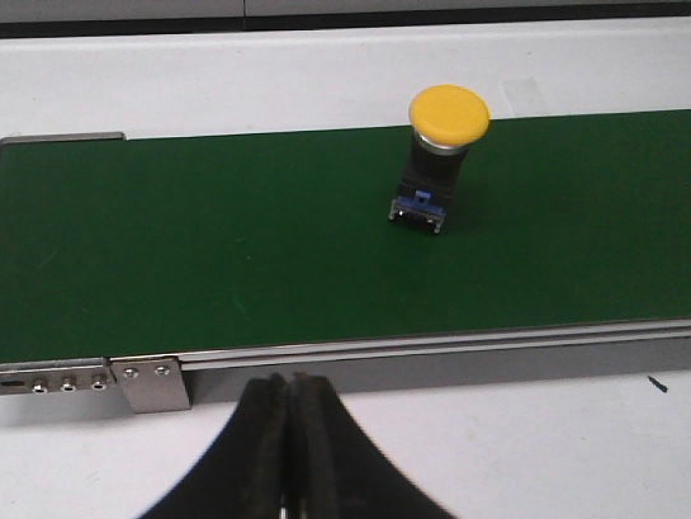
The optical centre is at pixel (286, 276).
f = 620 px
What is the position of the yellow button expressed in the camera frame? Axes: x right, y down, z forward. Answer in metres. (0.078, -0.077, 0.296)
